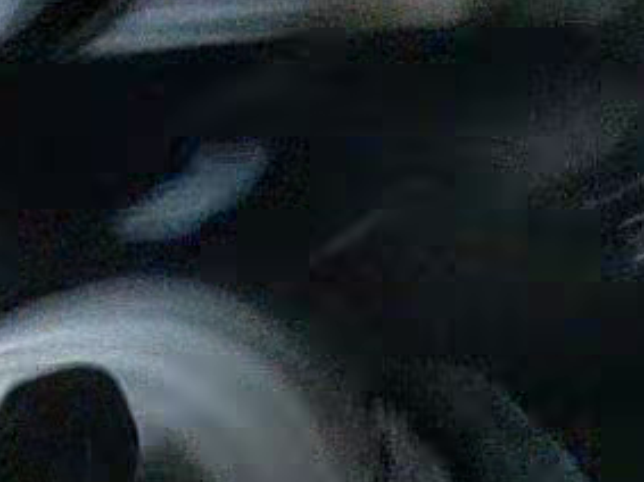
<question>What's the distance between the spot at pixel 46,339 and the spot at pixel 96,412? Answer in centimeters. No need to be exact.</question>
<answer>37 cm.</answer>
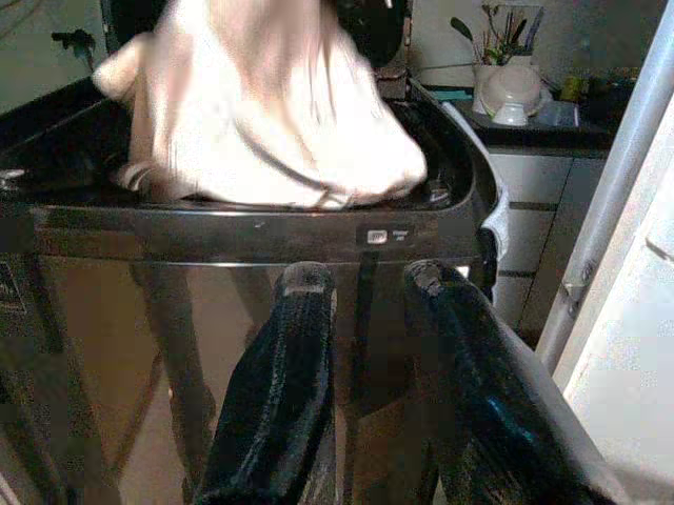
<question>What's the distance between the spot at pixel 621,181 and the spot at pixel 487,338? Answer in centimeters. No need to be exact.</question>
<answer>33 cm.</answer>
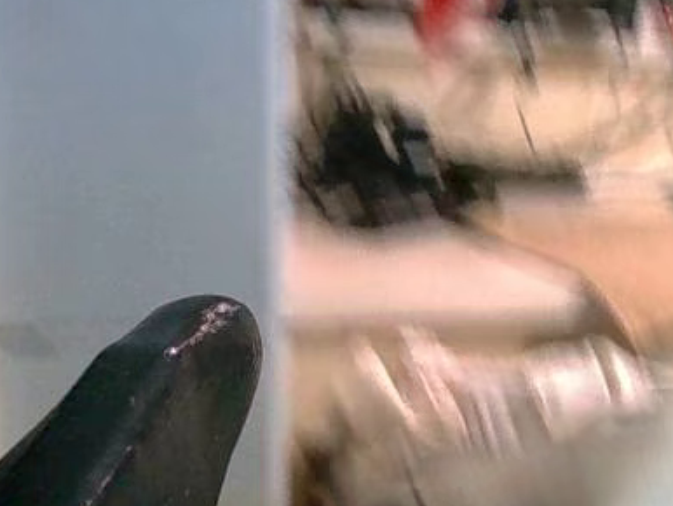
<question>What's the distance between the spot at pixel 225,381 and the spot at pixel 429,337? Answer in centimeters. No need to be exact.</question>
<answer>52 cm.</answer>
